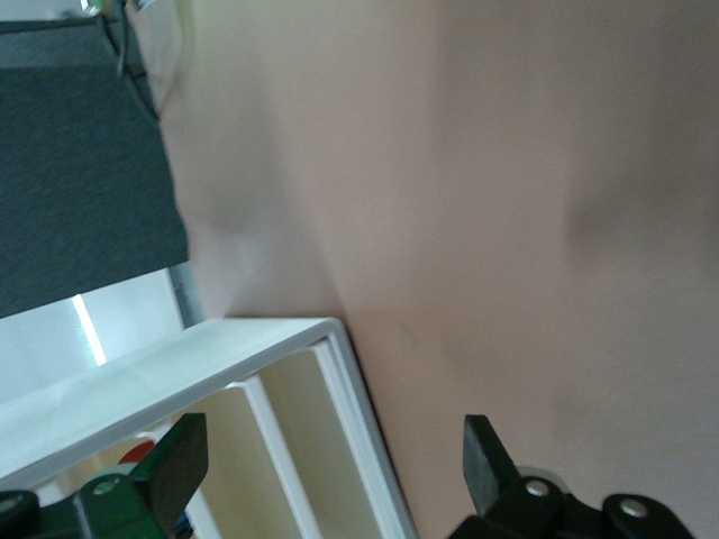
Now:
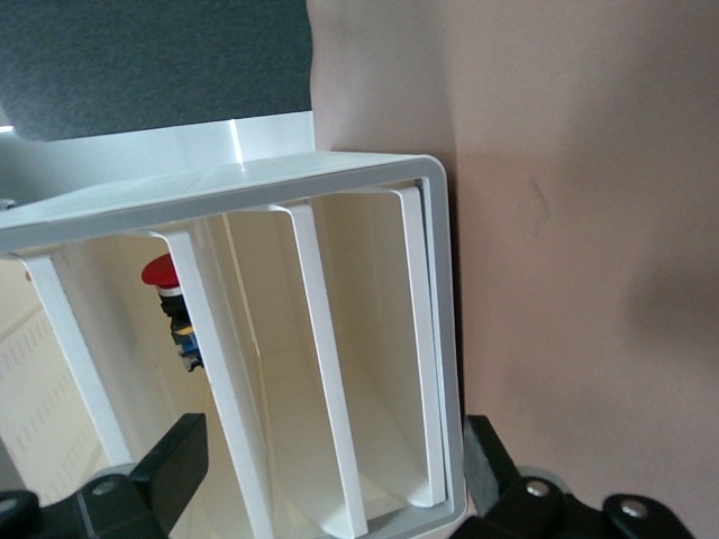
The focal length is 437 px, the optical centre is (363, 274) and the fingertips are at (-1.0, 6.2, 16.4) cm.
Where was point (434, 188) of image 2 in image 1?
[338, 338]
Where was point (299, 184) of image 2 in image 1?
[250, 362]
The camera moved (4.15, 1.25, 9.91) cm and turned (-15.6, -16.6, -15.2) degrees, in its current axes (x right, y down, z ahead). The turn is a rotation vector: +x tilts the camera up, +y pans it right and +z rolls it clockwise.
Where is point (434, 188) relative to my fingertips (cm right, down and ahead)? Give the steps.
Match in image 1: (338, 338)
Lens distortion: small
Without the rotation = (338, 338) rotated by (15.6, 16.6, 15.2) degrees = (465, 227)
Parallax in y = 227 - 188 = 39 px
Pixels from centre = 227 - 274 = -47 px
Depth = (focal length × move down - pixels from centre × move ahead) / parallax = (437 × 1.25 - (-47) × 9.91) / 39 = (546.25 - (-465.77)) / 39 = 1012.02 / 39 = 25.9 cm
Right of the camera = (x - centre x) × depth / focal length = (434 - 363) × 25.9 / 437 = 4.2 cm
Down from the camera = (y - centre y) × depth / focal length = (188 - 274) × 25.9 / 437 = -5.1 cm
Offset = (right, down, depth) - fingertips = (4.2, -5.1, 25.9) - (-1.0, 6.2, 16.4) = (5.2, -11.3, 9.5) cm
Between the fingers? no
